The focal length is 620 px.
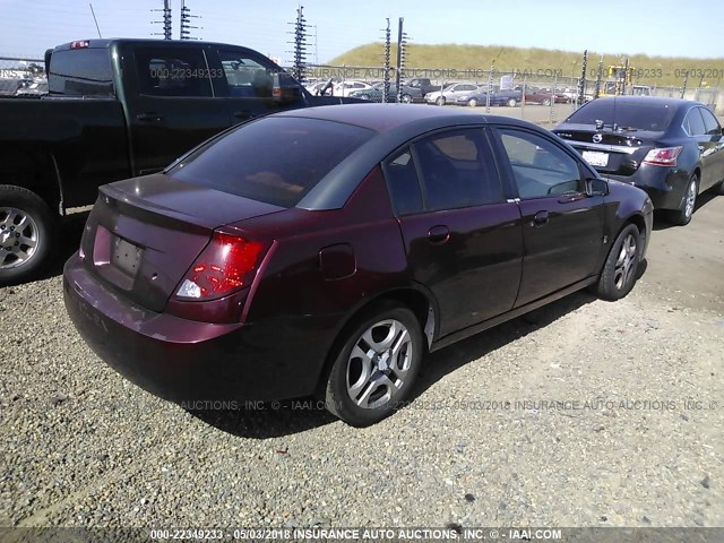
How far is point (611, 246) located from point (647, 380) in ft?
4.58

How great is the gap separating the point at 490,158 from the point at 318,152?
3.77 ft

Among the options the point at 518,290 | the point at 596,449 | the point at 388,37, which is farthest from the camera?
the point at 388,37

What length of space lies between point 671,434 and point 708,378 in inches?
35.4

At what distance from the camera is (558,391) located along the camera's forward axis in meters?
3.71

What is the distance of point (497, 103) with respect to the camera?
37062mm

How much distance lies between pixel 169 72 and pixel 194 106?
1.31ft

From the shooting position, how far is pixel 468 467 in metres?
2.95

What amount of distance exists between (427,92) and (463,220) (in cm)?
3588

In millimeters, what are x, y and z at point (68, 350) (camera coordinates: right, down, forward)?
(-1832, 491, 3840)

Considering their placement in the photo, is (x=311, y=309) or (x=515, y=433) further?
(x=515, y=433)

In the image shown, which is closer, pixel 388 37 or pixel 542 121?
pixel 388 37

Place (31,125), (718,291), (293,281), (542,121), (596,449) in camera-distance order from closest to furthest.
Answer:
1. (293,281)
2. (596,449)
3. (31,125)
4. (718,291)
5. (542,121)

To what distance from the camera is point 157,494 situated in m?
2.64

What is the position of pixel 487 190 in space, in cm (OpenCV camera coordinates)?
(75, -48, 368)

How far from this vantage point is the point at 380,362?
3.18 metres

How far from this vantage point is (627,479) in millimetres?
2924

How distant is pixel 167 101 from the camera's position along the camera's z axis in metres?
5.87

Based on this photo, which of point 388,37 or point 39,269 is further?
point 388,37

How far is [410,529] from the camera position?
254cm

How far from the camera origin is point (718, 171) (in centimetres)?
952

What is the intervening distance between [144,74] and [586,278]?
4398mm

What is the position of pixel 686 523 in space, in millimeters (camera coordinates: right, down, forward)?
(1402, 1088, 2660)
